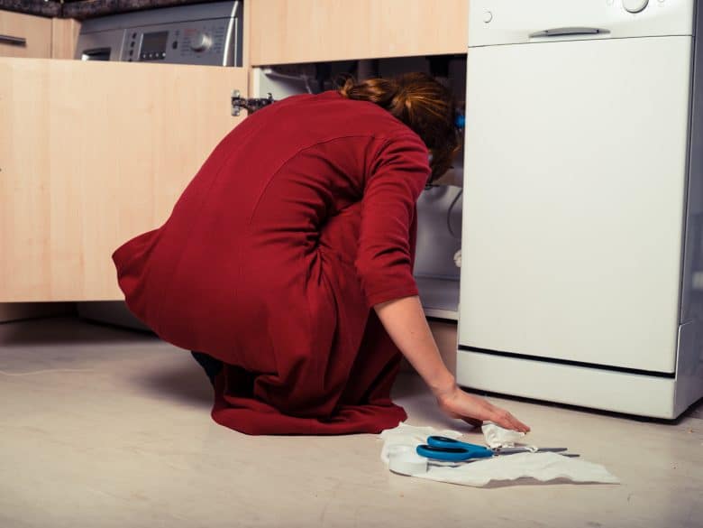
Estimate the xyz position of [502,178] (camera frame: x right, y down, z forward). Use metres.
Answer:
(0.30, -0.17, 1.76)

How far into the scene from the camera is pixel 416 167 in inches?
58.1

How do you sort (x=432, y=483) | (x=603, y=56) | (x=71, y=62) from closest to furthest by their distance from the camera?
(x=432, y=483)
(x=603, y=56)
(x=71, y=62)

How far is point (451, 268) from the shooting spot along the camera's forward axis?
238cm

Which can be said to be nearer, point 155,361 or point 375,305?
point 375,305

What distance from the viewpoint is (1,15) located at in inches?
92.4

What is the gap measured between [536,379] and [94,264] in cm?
106

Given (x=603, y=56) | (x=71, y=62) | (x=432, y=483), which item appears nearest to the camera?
(x=432, y=483)

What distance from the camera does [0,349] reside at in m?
2.22

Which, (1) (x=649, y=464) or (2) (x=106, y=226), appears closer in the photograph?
(1) (x=649, y=464)

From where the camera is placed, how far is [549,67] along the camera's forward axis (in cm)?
169

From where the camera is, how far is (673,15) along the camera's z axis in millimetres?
1562

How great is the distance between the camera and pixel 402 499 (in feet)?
4.04

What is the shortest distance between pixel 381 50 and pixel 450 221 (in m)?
0.59

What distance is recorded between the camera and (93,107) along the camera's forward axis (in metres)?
2.05

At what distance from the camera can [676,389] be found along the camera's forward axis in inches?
64.3

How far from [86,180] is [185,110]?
28 centimetres

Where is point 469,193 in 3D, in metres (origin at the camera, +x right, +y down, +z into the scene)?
(0.24, -0.14, 1.80)

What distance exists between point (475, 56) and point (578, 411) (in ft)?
2.39

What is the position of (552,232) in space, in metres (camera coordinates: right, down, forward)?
(0.38, -0.06, 1.71)

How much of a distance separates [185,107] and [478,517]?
128 cm

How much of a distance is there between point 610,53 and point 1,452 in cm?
124

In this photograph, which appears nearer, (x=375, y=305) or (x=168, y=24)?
(x=375, y=305)
